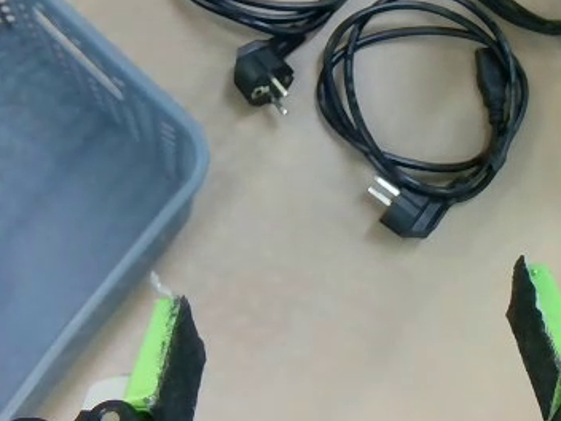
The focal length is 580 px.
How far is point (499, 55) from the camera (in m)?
0.434
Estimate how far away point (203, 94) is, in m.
0.390
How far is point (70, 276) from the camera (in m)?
0.337
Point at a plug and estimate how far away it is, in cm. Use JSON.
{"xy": [262, 77], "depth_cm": 37.2}
